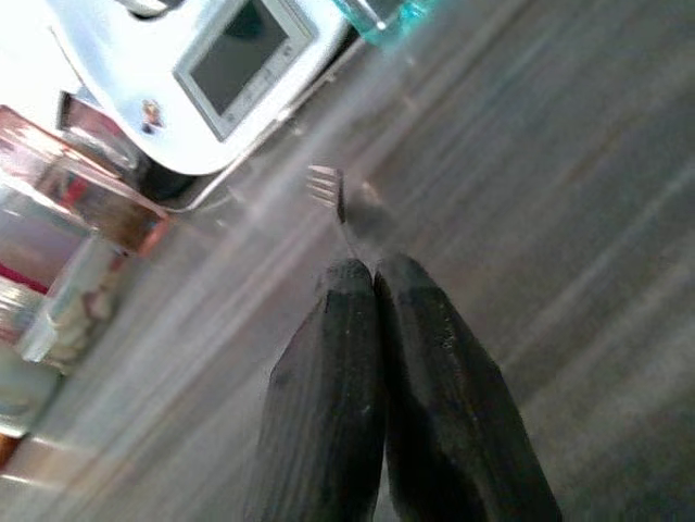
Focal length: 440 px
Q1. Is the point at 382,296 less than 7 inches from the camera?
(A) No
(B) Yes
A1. B

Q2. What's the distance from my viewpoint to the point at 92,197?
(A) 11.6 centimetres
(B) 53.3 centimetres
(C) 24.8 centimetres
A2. B

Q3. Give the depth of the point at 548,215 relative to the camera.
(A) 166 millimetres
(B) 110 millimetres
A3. B

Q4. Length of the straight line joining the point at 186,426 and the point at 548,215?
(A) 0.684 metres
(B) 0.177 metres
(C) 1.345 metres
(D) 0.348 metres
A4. B

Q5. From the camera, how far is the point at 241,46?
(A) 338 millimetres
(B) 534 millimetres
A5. A

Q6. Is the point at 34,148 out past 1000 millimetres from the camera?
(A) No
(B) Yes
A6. A

